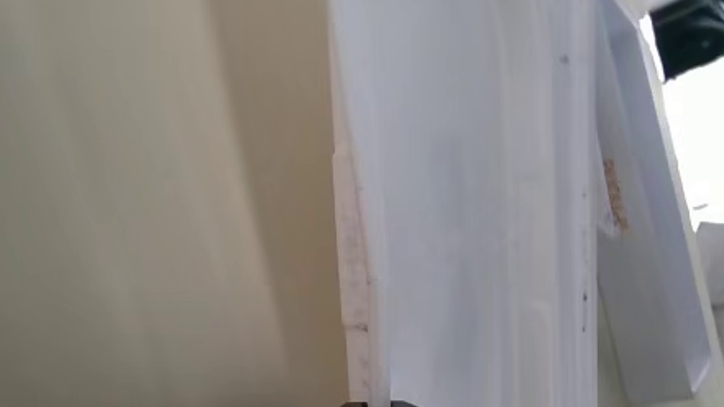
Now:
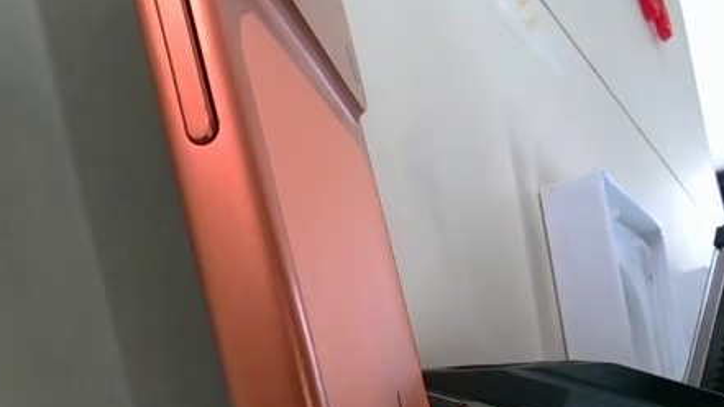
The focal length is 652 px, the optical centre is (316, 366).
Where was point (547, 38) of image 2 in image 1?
out of view
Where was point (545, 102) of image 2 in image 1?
out of view
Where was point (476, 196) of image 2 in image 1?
out of view
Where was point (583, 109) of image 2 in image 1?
out of view
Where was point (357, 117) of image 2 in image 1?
out of view
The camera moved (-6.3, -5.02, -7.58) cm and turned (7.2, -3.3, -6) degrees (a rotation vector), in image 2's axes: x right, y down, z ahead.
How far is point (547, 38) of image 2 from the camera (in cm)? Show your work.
In image 1: out of view, so can't triangulate
Depth ≈ 29.1 cm
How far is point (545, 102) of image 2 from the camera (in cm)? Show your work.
In image 1: out of view, so can't triangulate
Depth ≈ 26.9 cm
